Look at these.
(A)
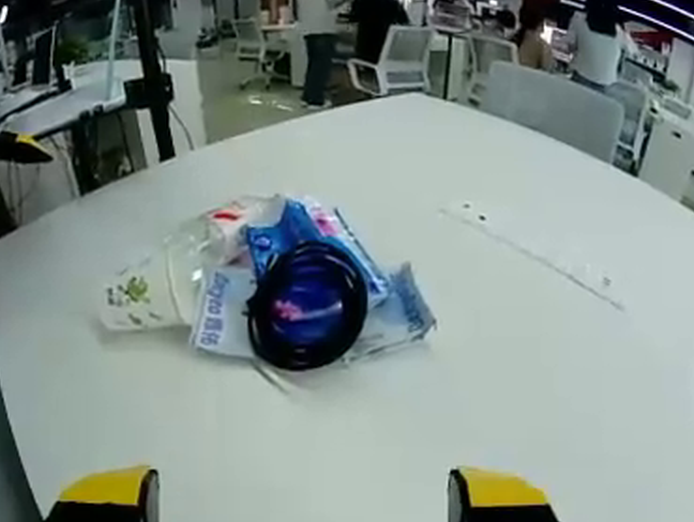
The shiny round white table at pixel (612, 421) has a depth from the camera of 27.6cm.
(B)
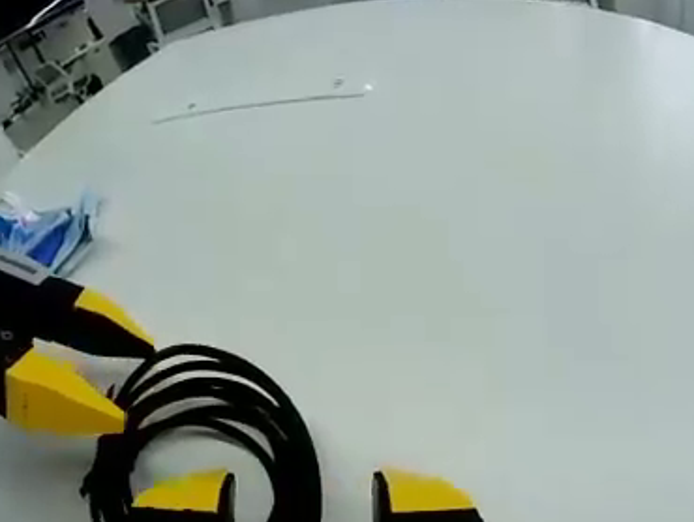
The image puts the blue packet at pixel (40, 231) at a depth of 27.7cm.
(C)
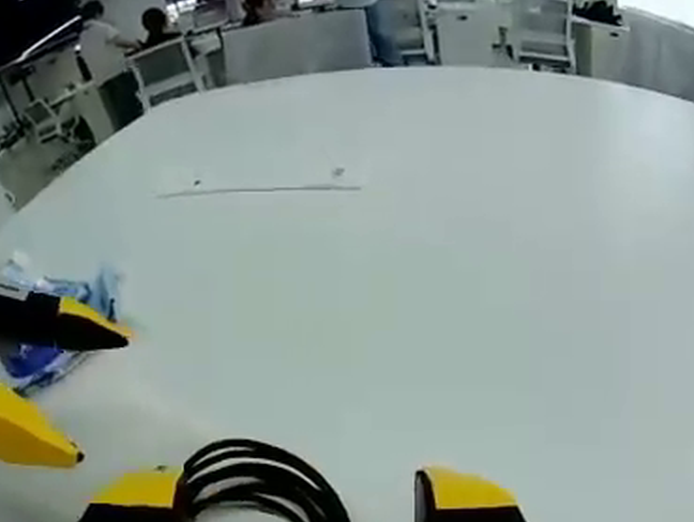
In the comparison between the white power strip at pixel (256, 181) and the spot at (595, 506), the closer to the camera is the spot at (595, 506).
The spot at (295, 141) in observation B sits 32.4cm from the camera.
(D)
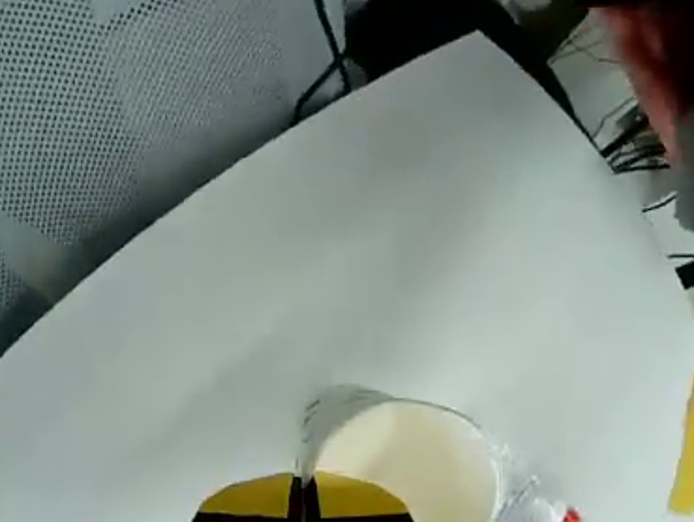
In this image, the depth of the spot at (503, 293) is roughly 24.8cm.
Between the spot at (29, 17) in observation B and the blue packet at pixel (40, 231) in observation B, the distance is 594.8cm.
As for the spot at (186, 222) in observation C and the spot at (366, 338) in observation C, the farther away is the spot at (186, 222) in observation C.
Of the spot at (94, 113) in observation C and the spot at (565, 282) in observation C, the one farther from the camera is the spot at (94, 113) in observation C.
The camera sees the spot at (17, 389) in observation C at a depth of 24.3cm.
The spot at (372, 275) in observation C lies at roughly 31.6cm from the camera.
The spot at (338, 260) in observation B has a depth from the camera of 21.8cm.
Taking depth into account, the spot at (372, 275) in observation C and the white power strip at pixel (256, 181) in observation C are 23.9cm apart.
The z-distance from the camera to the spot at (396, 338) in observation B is 17.7cm.
